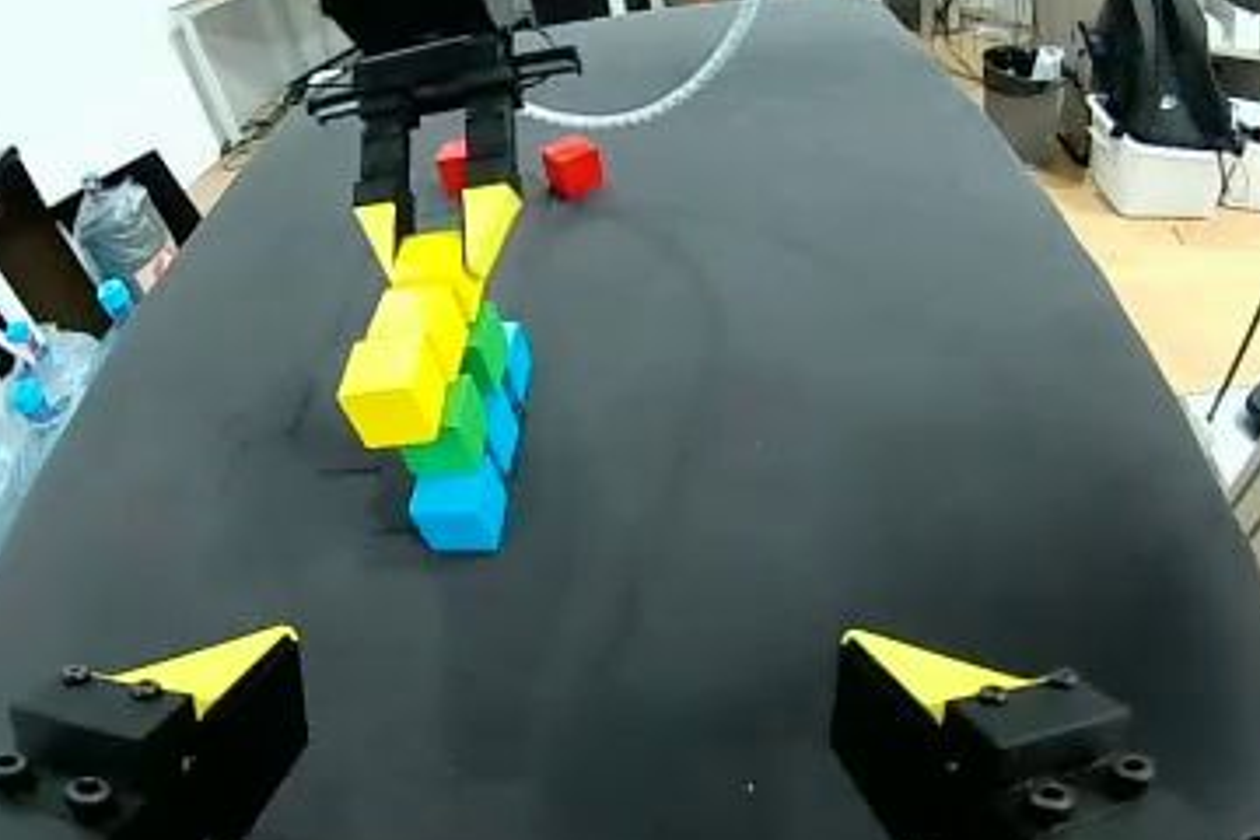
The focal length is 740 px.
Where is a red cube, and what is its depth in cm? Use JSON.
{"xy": [575, 162], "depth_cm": 48.6}
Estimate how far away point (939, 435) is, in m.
0.299
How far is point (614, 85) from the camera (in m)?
0.634
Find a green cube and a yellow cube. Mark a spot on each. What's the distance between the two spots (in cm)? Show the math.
Green cube: at (456, 453), depth ≈ 29.2 cm
Yellow cube: at (397, 390), depth ≈ 26.2 cm
Offset in the image plane ≈ 3.1 cm
Depth offset = 29.2 − 26.2 = 3.0 cm
Distance = √(offset in the image plane² + depth offset²) = √(3.1² + 3.0²) = 4.3 cm
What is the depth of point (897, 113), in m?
0.512
